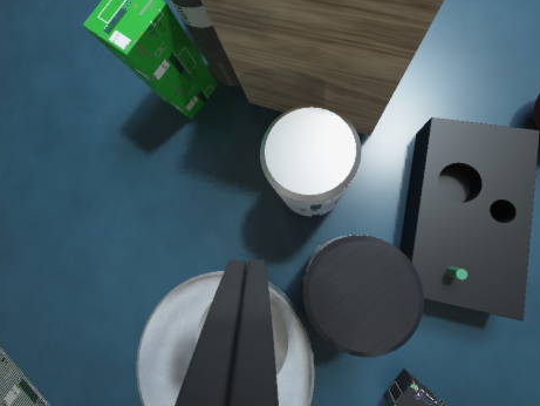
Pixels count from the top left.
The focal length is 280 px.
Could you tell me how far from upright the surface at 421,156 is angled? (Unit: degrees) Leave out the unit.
1
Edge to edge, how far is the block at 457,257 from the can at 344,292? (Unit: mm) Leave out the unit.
11
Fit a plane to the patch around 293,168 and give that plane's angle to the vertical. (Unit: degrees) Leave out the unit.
90
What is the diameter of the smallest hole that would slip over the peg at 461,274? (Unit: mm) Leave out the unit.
8
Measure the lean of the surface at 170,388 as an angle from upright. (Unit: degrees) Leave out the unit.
17
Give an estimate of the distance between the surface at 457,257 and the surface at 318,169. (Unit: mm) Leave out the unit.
152
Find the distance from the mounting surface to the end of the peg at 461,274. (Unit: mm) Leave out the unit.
17
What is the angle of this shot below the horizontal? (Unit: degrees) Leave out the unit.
79
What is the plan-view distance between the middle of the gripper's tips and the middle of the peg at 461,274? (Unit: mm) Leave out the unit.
136
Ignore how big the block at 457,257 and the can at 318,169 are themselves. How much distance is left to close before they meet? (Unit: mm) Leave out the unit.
63
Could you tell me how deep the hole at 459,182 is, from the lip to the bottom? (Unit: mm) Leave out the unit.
19
